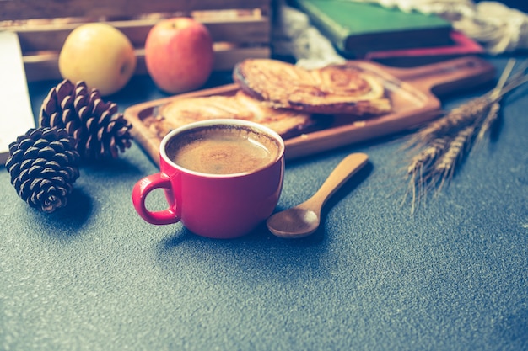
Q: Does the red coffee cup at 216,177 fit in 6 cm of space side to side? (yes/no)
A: no
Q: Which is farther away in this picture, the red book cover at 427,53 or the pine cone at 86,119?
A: the red book cover
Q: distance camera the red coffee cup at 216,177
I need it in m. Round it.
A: 0.44 m
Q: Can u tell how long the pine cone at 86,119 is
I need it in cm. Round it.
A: 7 cm
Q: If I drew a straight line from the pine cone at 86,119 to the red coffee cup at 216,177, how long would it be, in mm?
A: 138 mm
